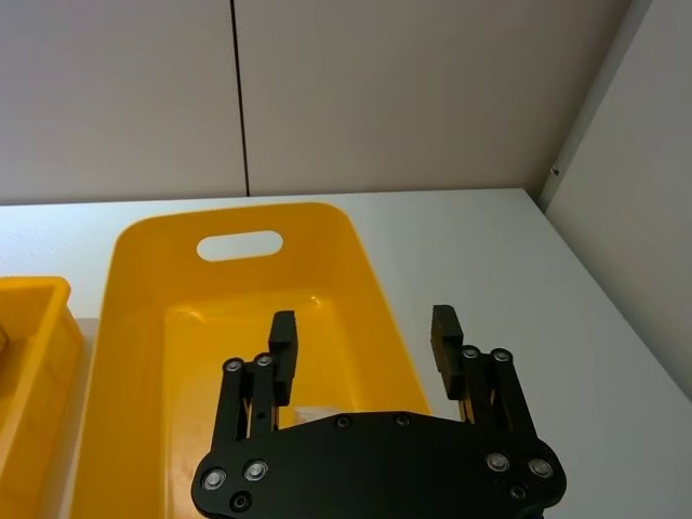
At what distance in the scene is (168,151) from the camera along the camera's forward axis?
0.525m

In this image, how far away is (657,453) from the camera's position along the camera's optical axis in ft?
1.257

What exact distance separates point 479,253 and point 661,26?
31.4 centimetres

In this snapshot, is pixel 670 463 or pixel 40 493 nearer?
pixel 40 493

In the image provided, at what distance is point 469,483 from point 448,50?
49.7 centimetres

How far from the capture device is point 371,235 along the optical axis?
564mm

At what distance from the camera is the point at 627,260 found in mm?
513

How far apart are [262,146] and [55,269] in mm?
276

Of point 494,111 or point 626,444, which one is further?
point 494,111

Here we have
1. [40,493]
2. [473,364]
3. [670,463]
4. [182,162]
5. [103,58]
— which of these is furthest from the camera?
[182,162]

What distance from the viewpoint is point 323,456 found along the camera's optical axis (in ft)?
0.365

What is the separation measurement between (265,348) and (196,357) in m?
0.066

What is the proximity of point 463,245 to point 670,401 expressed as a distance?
10.80 inches

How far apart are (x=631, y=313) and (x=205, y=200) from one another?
55.9 centimetres

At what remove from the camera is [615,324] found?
0.488 meters

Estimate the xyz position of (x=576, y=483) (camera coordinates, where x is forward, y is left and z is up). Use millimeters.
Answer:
(358, -195, -192)

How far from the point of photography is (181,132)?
20.05 inches

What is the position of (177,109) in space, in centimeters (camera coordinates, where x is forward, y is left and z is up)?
(48.7, 19.6, 17.2)

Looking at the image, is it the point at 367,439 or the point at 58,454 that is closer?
the point at 367,439

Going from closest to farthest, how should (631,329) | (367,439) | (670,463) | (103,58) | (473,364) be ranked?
(367,439), (473,364), (670,463), (103,58), (631,329)

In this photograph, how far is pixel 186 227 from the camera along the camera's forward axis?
1.266 ft

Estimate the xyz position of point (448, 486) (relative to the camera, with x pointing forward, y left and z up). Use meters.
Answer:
(0.100, -0.024, -0.054)

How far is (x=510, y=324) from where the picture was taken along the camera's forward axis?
0.477 meters
